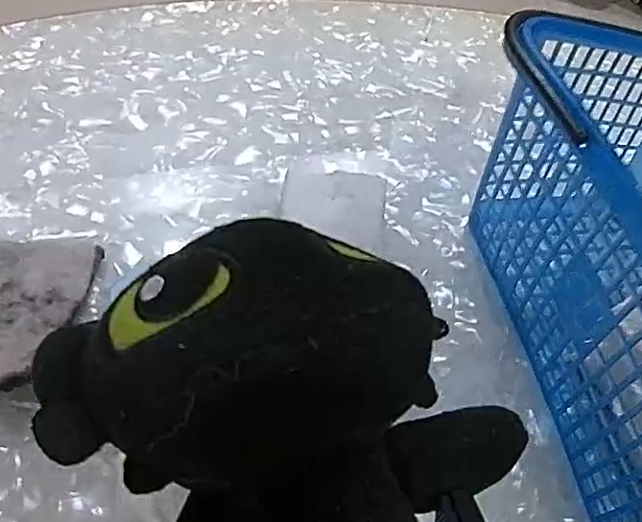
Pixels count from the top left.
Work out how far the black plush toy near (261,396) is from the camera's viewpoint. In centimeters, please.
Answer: around 8.2 centimeters
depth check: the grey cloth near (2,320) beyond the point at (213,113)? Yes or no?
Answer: no
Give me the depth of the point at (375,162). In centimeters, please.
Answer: around 36.4 centimeters
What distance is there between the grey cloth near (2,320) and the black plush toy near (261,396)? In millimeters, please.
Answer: around 220 millimeters
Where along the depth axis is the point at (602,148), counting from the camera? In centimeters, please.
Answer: around 19.9 centimeters
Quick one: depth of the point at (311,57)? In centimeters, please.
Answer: around 42.3 centimeters
